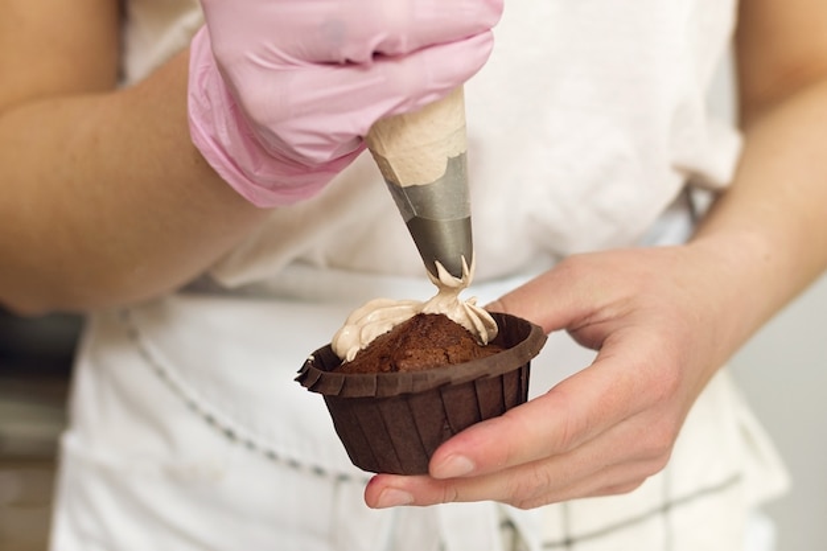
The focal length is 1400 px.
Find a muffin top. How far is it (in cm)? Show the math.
Position in the image: (419, 346)
Endpoints: (337, 369), (500, 346)
Apparent size = √((500 - 337)² + (369 - 346)²) = 165 px
True size ≈ 4.8 cm
Distance = focal length · true size / apparent size = 1400 · 4.8 / 165 = 40.7 cm
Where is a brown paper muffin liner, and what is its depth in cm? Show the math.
Position in the image: (420, 401)
Endpoints: (333, 424), (544, 342)
Apparent size = √((544 - 333)² + (424 - 342)²) = 226 px
True size ≈ 6.3 cm
Distance = focal length · true size / apparent size = 1400 · 6.3 / 226 = 39.0 cm
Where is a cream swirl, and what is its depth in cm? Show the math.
Position in the image: (407, 309)
Endpoints: (333, 336), (476, 299)
Apparent size = √((476 - 333)² + (336 - 299)²) = 148 px
True size ≈ 4.5 cm
Distance = focal length · true size / apparent size = 1400 · 4.5 / 148 = 42.6 cm
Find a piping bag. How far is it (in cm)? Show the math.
Position in the image: (430, 179)
Endpoints: (415, 111), (452, 275)
Apparent size = √((452 - 415)² + (275 - 111)²) = 168 px
True size ≈ 4.6 cm
Distance = focal length · true size / apparent size = 1400 · 4.6 / 168 = 38.3 cm
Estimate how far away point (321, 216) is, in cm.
50.0
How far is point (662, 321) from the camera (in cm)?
44.3
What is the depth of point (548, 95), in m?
0.511
